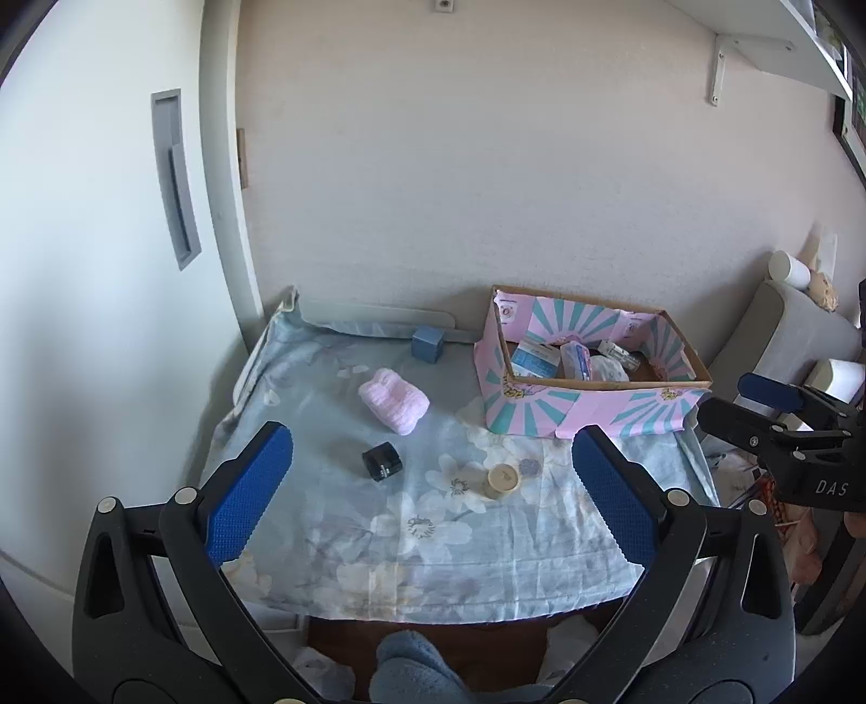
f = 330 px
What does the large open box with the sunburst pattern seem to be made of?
Printed cardboard

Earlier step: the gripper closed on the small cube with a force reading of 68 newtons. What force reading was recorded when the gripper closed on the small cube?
The recorded force reading was 68 newtons.

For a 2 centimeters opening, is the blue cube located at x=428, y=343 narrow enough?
No.

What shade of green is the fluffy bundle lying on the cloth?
It's not green; it's pale pink.

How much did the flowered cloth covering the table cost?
The photo can't tell us what the cloth cost.

